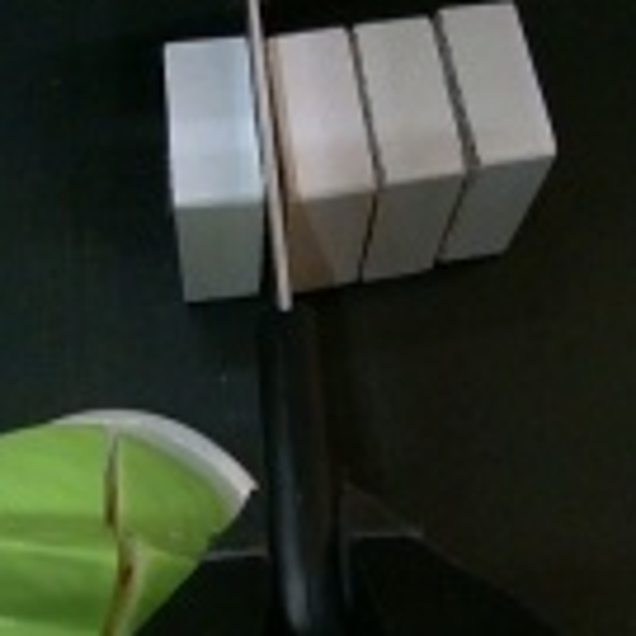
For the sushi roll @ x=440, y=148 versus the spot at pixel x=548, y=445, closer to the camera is the sushi roll @ x=440, y=148.
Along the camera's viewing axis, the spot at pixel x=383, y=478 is 19.1 centimeters out.
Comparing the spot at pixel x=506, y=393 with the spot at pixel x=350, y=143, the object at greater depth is the spot at pixel x=506, y=393.
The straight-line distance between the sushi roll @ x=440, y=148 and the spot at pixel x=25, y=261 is 11.3 centimeters.
